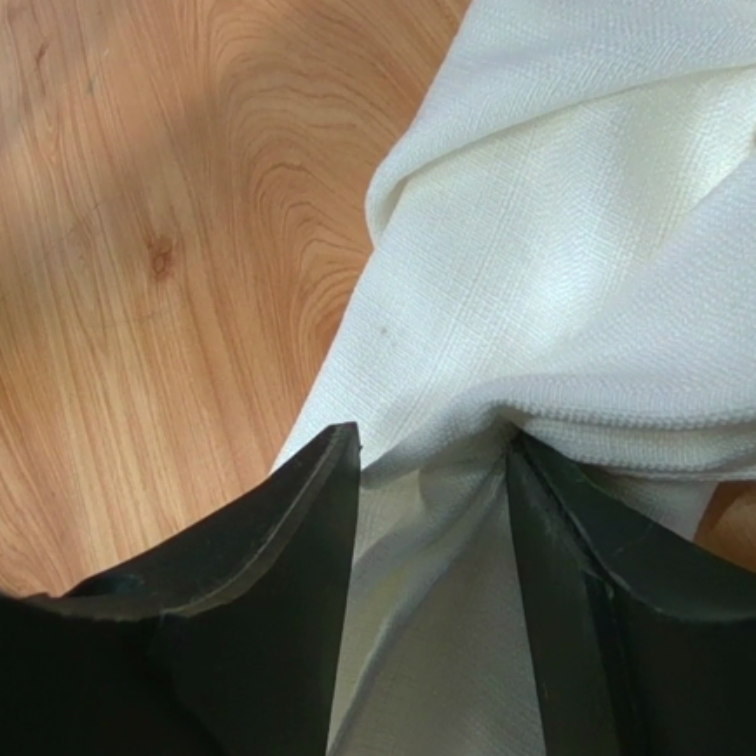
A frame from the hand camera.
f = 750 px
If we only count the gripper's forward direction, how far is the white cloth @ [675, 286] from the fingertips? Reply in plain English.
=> 0.006 metres from the fingertips.
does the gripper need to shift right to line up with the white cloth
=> yes
